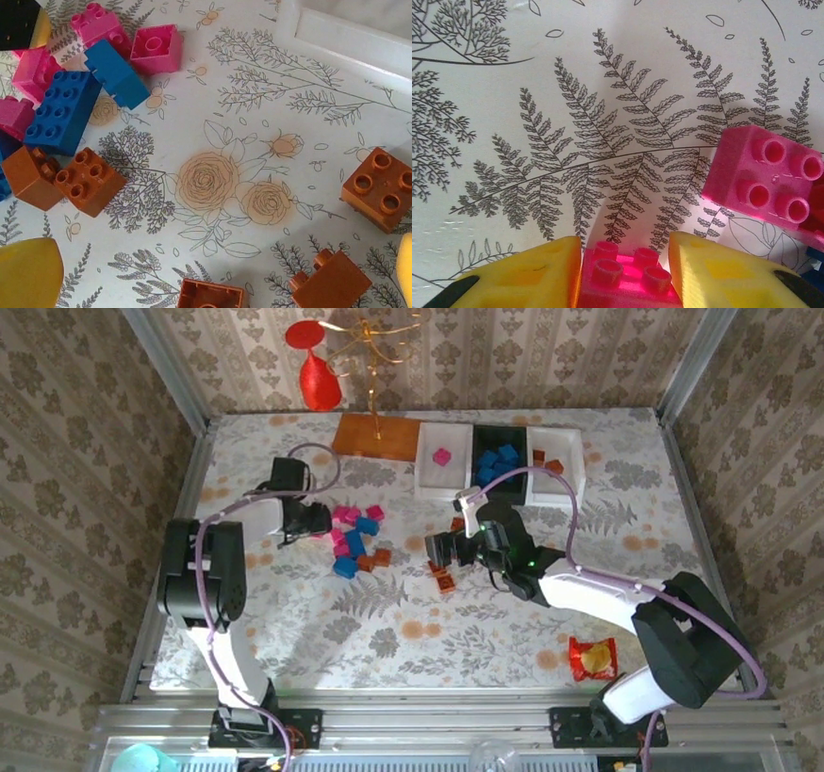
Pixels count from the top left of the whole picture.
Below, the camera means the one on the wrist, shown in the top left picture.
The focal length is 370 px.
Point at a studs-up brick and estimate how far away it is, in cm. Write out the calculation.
Location: (384, 189)
Endpoints: (363, 214), (402, 162)
Apparent size = sqrt((402 - 363)**2 + (214 - 162)**2) = 65 px
Real size ~ 3.4 cm
Depth = focal length * real size / apparent size = 370 * 3.4 / 65 = 19.4 cm
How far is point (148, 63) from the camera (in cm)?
27.4
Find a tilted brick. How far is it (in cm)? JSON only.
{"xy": [329, 288], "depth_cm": 16.2}
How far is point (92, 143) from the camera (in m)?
0.270
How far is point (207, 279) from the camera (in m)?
0.205
